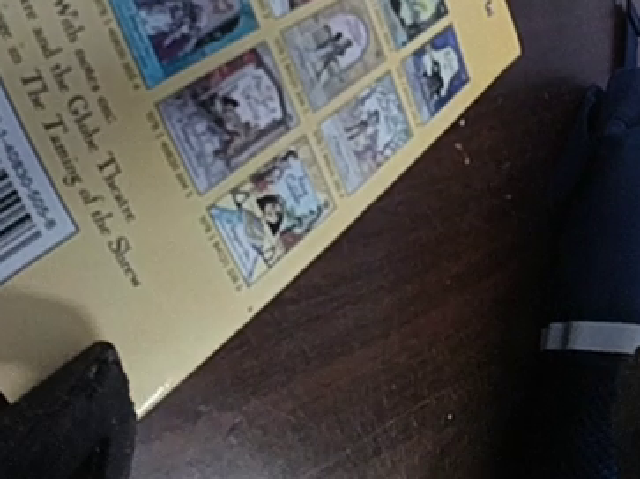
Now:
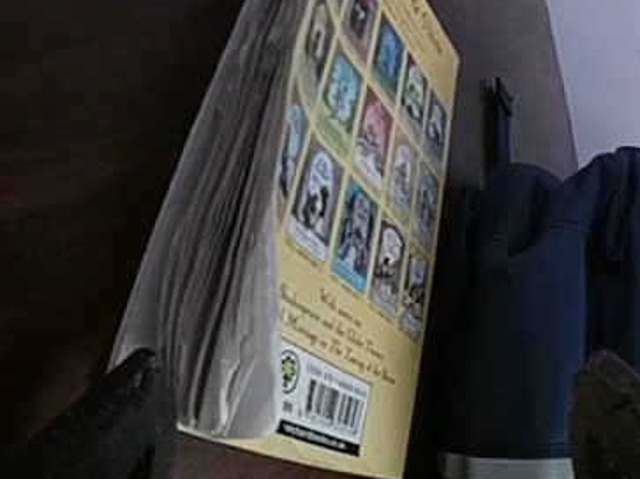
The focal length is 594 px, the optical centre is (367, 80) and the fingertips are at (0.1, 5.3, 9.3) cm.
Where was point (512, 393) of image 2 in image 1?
[622, 257]
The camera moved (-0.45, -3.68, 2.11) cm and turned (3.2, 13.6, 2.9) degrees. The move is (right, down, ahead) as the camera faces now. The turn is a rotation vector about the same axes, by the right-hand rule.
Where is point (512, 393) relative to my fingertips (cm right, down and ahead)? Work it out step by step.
Same point in image 1: (622, 257)
Lens distortion: too large to triangulate
Estimated depth ~ 17.8 cm
Right of the camera ~ 4.9 cm
Down from the camera ~ 10.6 cm
Offset = (right, down, depth) - fingertips = (4.9, 10.6, 17.8) - (0.1, 5.3, 9.3) = (4.8, 5.3, 8.5) cm
Between the fingers? no
